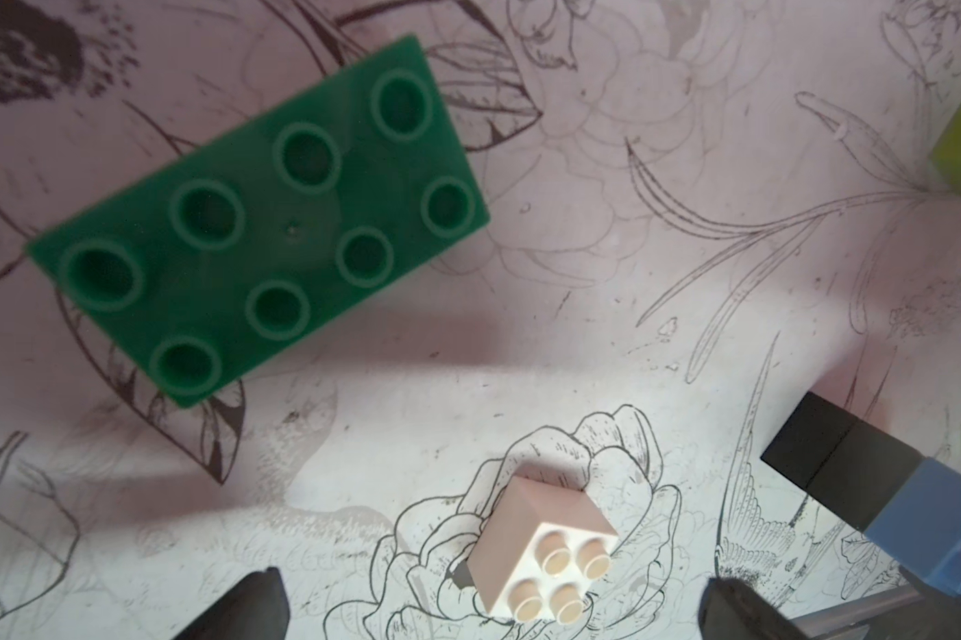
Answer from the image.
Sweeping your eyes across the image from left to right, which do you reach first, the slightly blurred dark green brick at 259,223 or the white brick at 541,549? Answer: the slightly blurred dark green brick
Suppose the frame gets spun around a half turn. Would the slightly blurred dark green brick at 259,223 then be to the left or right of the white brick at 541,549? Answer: right
